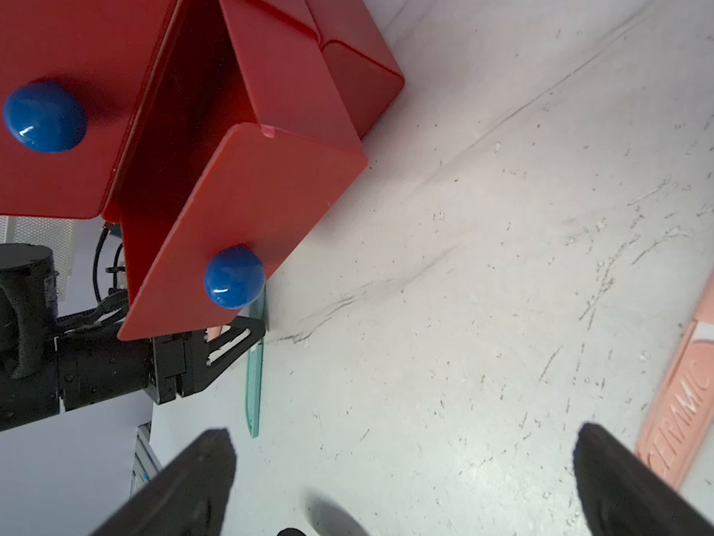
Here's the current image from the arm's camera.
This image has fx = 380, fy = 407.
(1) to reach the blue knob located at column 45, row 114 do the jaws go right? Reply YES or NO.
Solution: NO
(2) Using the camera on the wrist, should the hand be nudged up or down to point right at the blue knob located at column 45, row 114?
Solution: Up
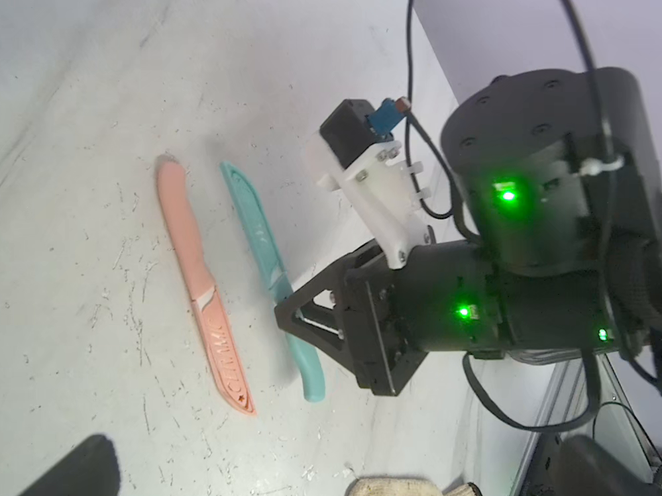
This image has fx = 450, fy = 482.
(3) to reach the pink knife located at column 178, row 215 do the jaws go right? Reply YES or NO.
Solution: NO
